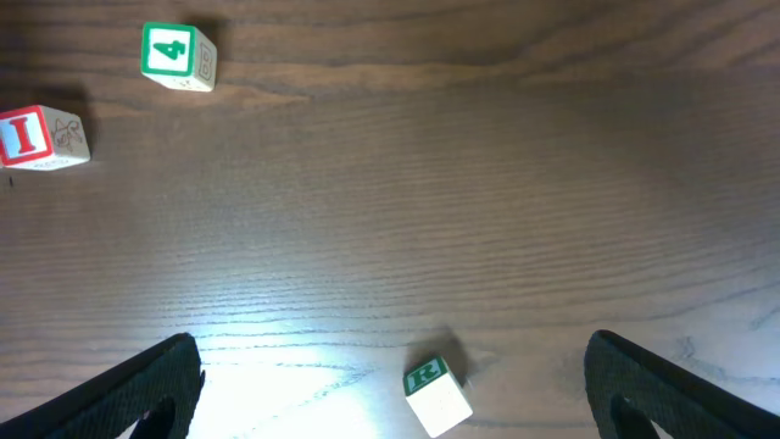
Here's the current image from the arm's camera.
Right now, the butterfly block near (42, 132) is 246 millimeters from the gripper tips.
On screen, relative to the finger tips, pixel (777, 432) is lower.
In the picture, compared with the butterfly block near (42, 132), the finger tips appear lower.
